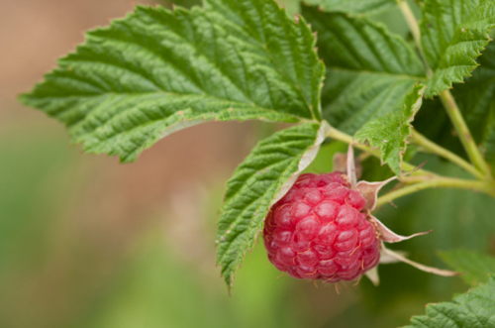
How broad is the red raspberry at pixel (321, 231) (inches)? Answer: Around 0.7 inches, I'd say.
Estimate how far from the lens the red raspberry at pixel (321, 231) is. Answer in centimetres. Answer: 12.6 centimetres, roughly.
